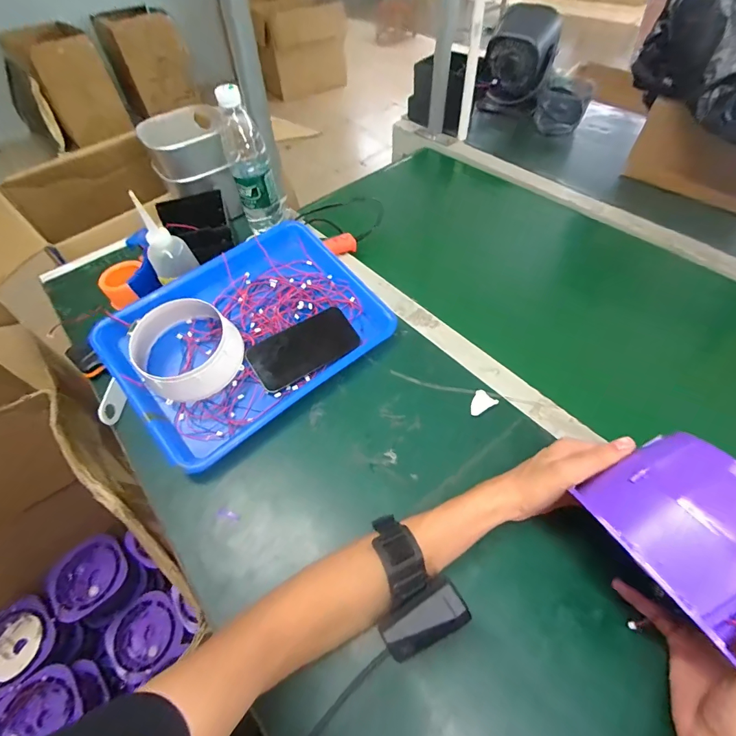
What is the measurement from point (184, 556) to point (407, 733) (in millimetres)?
260

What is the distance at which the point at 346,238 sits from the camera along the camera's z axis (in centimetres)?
65.5

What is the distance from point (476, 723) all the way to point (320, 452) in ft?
0.911

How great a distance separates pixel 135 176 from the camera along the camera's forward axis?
1.286 m

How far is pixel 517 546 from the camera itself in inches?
15.07

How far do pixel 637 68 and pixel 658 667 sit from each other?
2.951 ft

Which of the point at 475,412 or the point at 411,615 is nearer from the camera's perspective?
the point at 411,615

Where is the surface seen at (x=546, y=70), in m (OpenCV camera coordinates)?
(0.409, -0.683, 0.881)

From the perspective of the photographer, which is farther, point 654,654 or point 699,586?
point 654,654

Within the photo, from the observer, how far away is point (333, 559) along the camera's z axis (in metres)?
0.331

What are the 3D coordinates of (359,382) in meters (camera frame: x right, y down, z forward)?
(-0.011, 0.020, 0.515)

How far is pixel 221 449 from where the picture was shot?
44.4 centimetres

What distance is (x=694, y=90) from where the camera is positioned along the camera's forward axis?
0.560 metres

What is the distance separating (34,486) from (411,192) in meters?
0.959

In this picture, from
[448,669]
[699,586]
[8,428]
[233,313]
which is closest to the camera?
[699,586]

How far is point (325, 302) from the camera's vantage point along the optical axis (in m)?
0.558

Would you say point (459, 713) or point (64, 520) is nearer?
point (459, 713)

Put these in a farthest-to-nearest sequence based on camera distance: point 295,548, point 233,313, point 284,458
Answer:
point 233,313 > point 284,458 > point 295,548

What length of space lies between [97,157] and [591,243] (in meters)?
1.351

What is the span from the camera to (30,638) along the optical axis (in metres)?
0.744

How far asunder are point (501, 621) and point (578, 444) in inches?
6.92

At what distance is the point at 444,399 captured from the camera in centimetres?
48.6

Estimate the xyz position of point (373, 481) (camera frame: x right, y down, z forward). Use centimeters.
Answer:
(0.6, 12.7, 43.2)
